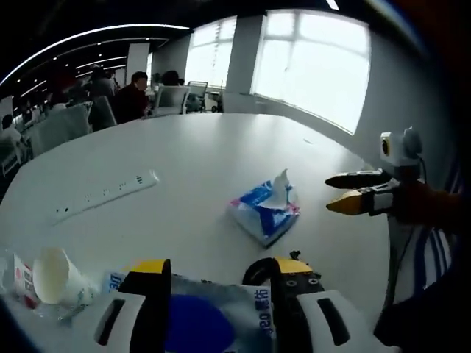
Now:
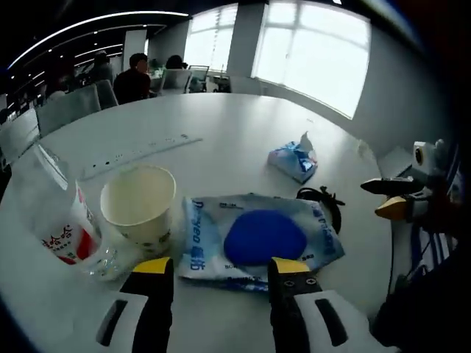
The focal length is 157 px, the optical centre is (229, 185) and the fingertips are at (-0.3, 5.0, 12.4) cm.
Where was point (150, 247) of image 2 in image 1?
[74, 307]
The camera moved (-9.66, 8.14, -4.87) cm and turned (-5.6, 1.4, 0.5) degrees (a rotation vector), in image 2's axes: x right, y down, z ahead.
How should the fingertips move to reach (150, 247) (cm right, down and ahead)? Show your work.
Same point in image 1: (74, 307)
Lens distortion: too large to triangulate
Depth ≈ 13.7 cm
Right of the camera ≈ -8.1 cm
Down from the camera ≈ 6.3 cm
From the fingertips = (right, down, depth) - fingertips = (-8.1, 6.3, 13.7) - (-0.3, 5.0, 12.4) = (-7.8, 1.3, 1.3) cm
If I closed now, would that point be between the fingertips? no
